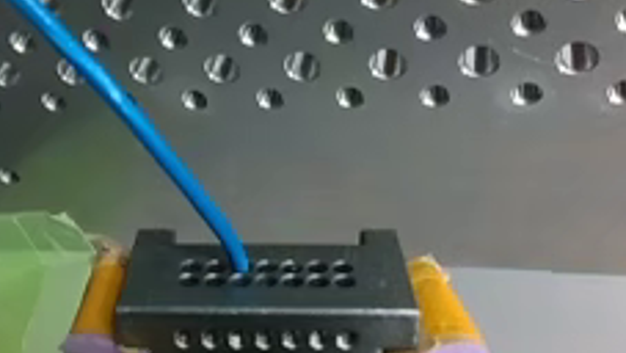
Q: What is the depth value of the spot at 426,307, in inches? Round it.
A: Approx. 5 in
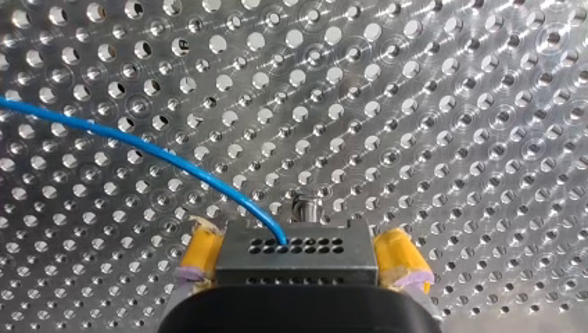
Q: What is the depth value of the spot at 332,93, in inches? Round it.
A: Approx. 9 in
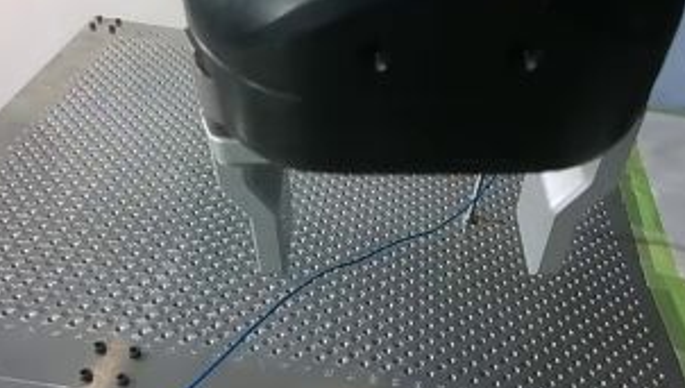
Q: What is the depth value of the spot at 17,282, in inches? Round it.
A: Approx. 25 in
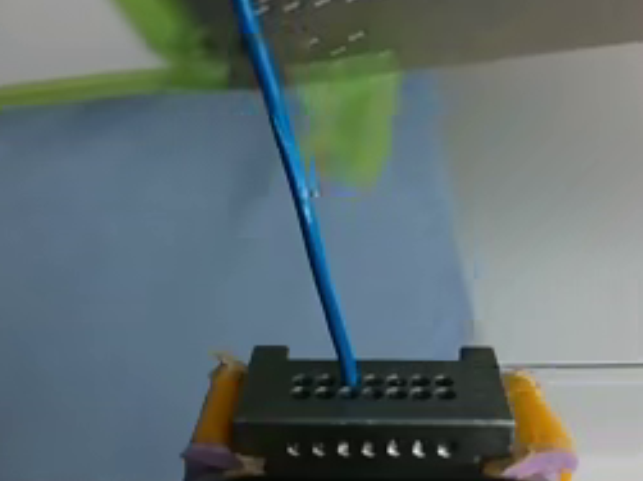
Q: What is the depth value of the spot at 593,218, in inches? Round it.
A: Approx. 32 in
